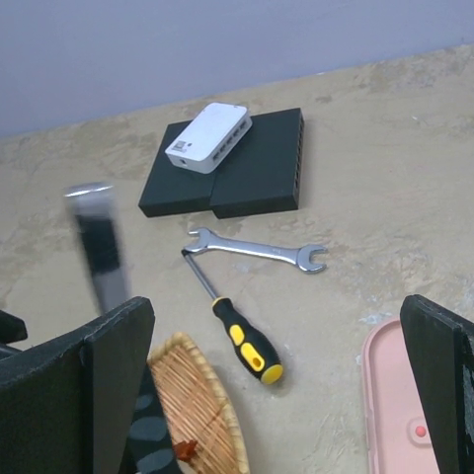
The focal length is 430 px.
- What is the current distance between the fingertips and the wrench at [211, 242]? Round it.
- 14 inches
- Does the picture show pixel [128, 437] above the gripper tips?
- No
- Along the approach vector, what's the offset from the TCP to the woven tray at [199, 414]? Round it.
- 2 inches
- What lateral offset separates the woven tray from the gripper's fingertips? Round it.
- Left: 3 inches
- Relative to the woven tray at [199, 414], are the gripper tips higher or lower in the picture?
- Higher
